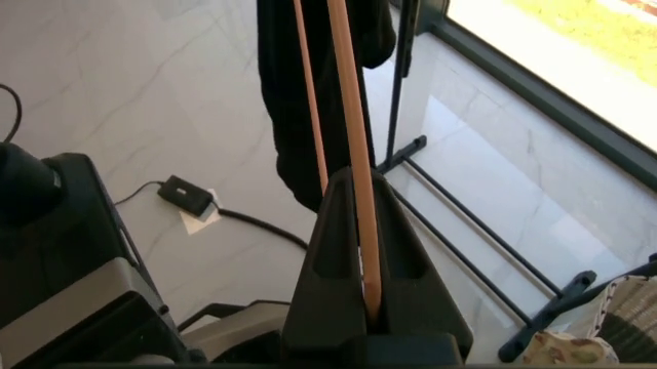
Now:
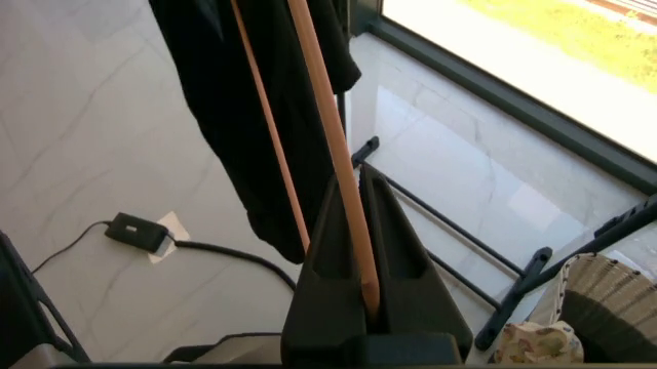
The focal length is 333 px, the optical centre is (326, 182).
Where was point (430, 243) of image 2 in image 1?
[465, 248]
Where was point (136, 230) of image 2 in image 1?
[185, 193]
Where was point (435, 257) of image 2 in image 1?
[470, 264]
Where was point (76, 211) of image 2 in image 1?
[134, 169]
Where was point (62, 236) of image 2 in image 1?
[119, 190]
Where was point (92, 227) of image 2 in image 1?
[147, 185]
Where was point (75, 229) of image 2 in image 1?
[132, 185]
